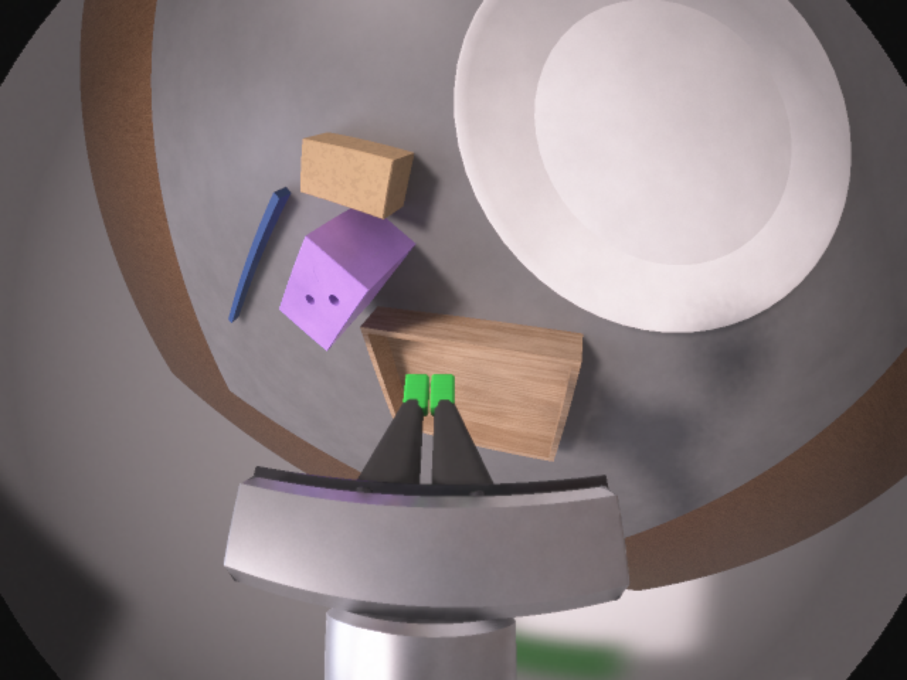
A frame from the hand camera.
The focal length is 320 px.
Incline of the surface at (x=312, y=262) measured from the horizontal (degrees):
0 deg
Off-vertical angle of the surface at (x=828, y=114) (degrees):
66 deg
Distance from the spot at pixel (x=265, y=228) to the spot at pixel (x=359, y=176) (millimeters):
132 mm
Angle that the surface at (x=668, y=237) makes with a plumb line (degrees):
90 deg
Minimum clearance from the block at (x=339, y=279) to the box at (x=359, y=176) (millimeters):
6 mm
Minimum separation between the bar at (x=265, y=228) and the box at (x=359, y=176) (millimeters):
40 mm
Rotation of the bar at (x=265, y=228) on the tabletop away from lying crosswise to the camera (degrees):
44 deg
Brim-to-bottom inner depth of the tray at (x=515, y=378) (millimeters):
25 mm
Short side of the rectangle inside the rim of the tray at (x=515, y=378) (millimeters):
126 mm
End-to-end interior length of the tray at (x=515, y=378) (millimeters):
161 mm
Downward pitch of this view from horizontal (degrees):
45 deg
